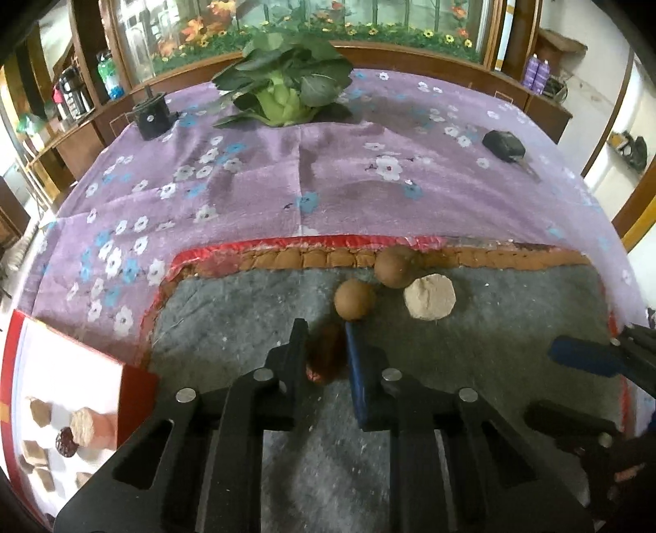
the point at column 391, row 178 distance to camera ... 20.0 centimetres.
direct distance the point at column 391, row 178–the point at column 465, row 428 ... 19.1 centimetres.
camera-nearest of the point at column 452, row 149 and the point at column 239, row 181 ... The point at column 239, row 181.
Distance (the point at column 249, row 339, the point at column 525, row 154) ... 41.1 centimetres.
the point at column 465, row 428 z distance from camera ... 5.3 centimetres.
